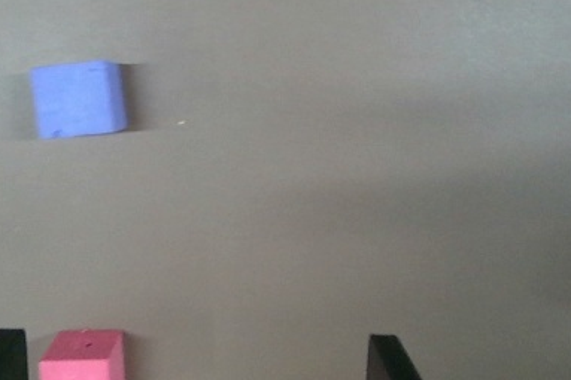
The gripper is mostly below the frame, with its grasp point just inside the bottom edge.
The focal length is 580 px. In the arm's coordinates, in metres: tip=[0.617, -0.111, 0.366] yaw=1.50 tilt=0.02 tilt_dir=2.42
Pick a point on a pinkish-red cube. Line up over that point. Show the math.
Pinkish-red cube: pixel (81, 374)
Spot straight below the gripper: (219, 185)
Error right in the picture ≈ -0.121 m
Error up in the picture ≈ -0.155 m
Picture right, in the arm's axes = (cos(yaw), sin(yaw)) = (cos(1.50), sin(1.50)) = (0.071, 0.997)
Picture up, in the arm's axes = (-sin(yaw), cos(yaw)) = (-0.997, 0.071)
Move = error right × picture right + error up × picture up = -0.121 × (0.071, 0.997) + (-0.155) × (-0.997, 0.071) = (0.146, -0.132) m
New position = tip + move = (0.617, -0.111) + (0.146, -0.132) = (0.763, -0.243) m
Length of the move = √(0.146² + (-0.132)²) = 0.197 m
Lined up already (within 0.02 m)? 0.197 ≥ 0.02, so no
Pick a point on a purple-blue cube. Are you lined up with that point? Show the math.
Purple-blue cube: pixel (75, 100)
Spot straight below the gripper: (219, 185)
Error right in the picture ≈ -0.114 m
Error up in the picture ≈ 0.080 m
Picture right, in the arm's axes = (cos(yaw), sin(yaw)) = (cos(1.50), sin(1.50)) = (0.071, 0.997)
Picture up, in the arm's axes = (-sin(yaw), cos(yaw)) = (-0.997, 0.071)
Move = error right × picture right + error up × picture up = -0.114 × (0.071, 0.997) + 0.080 × (-0.997, 0.071) = (-0.088, -0.108) m
New position = tip + move = (0.617, -0.111) + (-0.088, -0.108) = (0.529, -0.219) m
Length of the move = √((-0.088)² + (-0.108)²) = 0.139 m
Lined up (within 0.02 m)? 0.139 ≥ 0.02, so no
